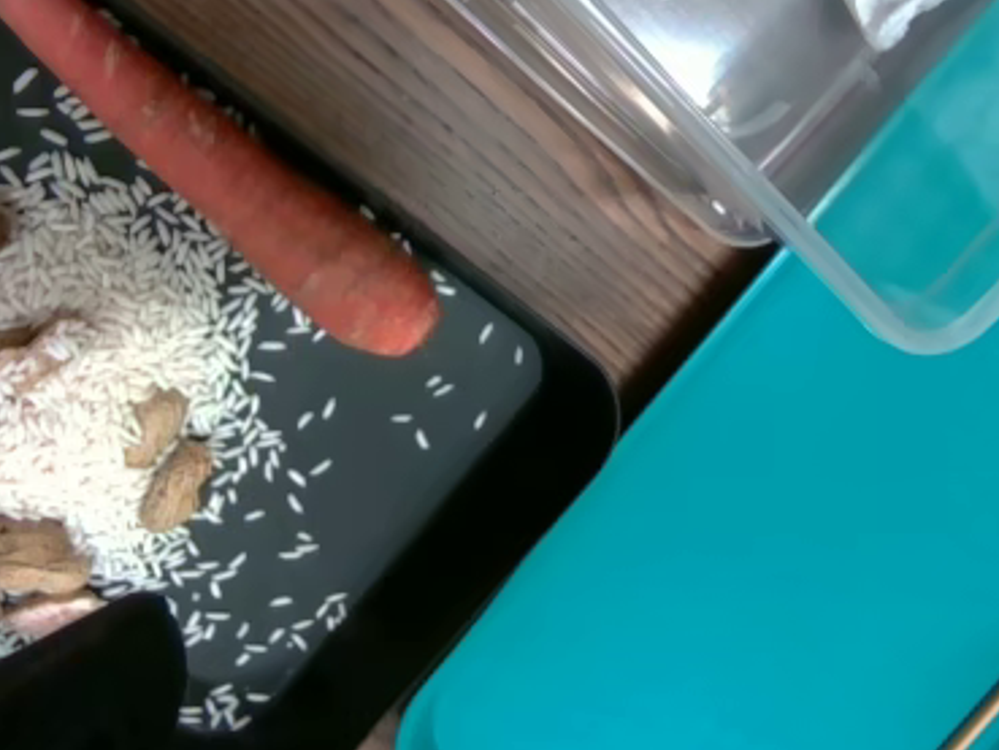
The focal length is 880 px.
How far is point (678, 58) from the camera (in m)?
0.25
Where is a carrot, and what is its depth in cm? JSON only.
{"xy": [296, 231], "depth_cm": 21.1}
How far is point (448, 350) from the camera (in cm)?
25.9
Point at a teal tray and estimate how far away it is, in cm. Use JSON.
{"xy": [737, 648], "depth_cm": 34.1}
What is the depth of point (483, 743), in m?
0.32
